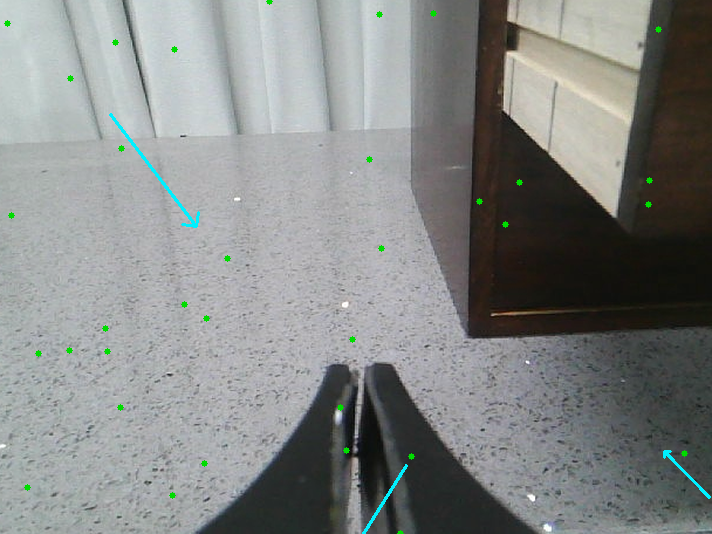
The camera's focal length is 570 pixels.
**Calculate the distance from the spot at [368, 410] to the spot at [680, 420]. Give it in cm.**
19.2

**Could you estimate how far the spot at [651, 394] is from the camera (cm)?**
25.3

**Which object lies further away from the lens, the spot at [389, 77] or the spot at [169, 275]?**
spot at [389, 77]

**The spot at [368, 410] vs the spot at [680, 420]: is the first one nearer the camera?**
yes

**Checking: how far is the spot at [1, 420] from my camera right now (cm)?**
25.8

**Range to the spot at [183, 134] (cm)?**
77.1

